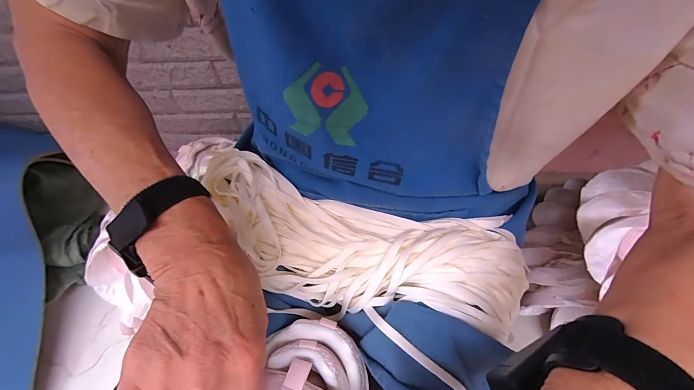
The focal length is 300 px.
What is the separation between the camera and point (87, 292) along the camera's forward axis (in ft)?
2.296

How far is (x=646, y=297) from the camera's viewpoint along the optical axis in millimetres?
151

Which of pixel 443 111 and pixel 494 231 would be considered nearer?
pixel 443 111

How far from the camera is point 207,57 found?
23.22 inches

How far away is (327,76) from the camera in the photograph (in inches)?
8.56

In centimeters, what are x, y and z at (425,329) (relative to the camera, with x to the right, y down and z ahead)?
(6.7, 11.5, 25.8)

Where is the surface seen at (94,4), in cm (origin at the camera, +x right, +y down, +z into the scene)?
(-17.4, -13.1, 20.7)

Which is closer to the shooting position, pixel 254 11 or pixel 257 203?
pixel 254 11

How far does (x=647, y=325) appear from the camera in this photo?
0.462 feet

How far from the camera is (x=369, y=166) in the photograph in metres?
0.262

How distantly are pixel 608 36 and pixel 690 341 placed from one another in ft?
0.498

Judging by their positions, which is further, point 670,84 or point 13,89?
point 13,89

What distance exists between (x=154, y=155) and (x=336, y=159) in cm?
13.6

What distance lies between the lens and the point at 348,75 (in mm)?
220

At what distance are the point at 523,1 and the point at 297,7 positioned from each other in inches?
5.07

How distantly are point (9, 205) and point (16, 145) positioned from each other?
18.6 cm

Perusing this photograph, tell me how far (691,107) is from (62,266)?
3.289 feet

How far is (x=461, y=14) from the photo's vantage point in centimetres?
17.0

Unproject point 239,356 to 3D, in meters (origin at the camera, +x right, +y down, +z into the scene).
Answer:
(-0.061, 0.092, 0.171)

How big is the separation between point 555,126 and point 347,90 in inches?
5.87

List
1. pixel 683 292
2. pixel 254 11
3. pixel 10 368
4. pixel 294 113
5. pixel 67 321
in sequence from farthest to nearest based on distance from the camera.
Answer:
1. pixel 10 368
2. pixel 67 321
3. pixel 294 113
4. pixel 254 11
5. pixel 683 292

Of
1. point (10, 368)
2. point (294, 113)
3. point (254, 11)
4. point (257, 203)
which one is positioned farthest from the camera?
point (10, 368)

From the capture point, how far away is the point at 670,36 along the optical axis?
0.143 metres
